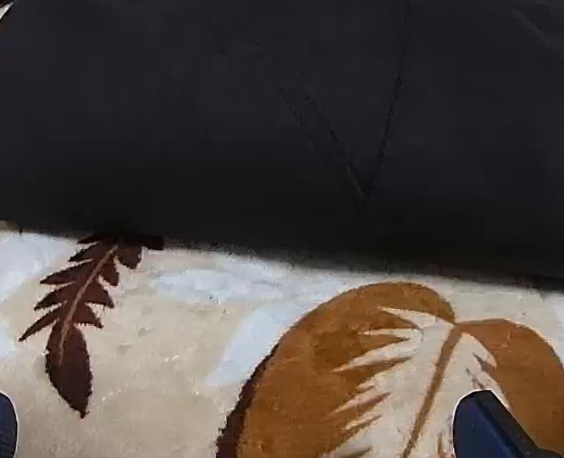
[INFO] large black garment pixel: (351, 103)
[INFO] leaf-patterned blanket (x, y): (156, 374)
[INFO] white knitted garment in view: NO.
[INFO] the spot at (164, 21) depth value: 7.5 inches.
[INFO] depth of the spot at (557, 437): 6.2 inches.
